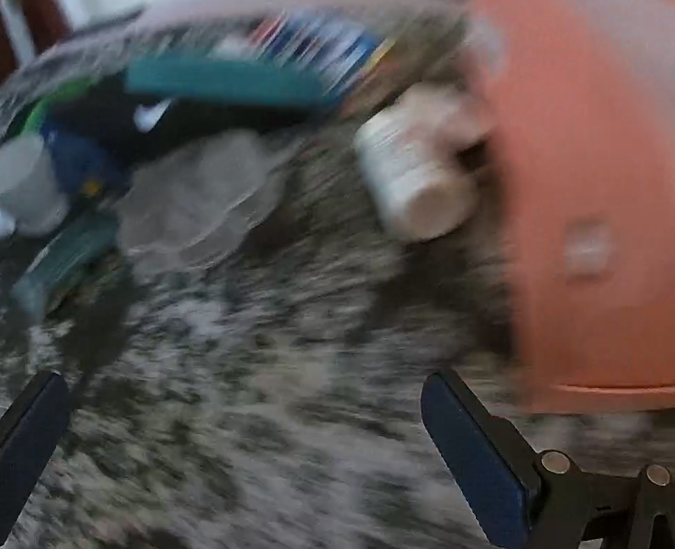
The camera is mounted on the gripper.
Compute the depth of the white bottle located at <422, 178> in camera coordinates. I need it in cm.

21cm

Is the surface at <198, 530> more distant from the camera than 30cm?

no

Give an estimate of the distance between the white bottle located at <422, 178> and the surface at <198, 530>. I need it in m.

0.19m

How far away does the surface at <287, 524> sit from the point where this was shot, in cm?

15cm

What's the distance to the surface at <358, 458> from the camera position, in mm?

166mm

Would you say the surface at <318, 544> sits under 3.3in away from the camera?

no

